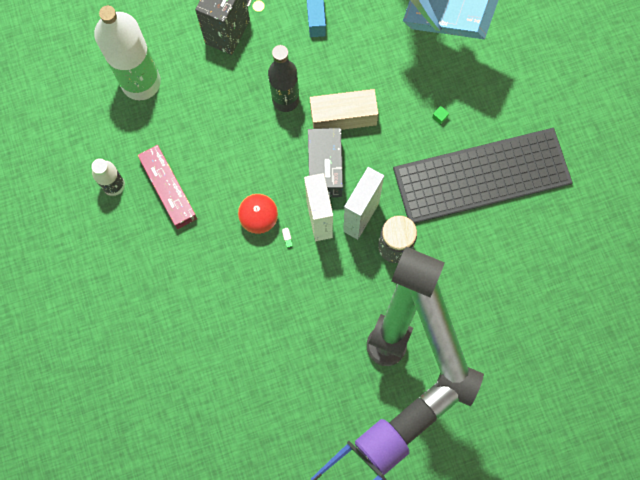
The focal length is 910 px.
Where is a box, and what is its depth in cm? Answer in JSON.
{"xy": [222, 22], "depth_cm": 187.8}
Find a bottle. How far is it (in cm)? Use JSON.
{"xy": [283, 81], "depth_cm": 184.3}
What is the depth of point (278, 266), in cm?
190.3
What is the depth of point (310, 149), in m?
1.891
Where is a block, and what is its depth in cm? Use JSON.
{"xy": [344, 110], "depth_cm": 191.9}
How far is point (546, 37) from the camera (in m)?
2.024
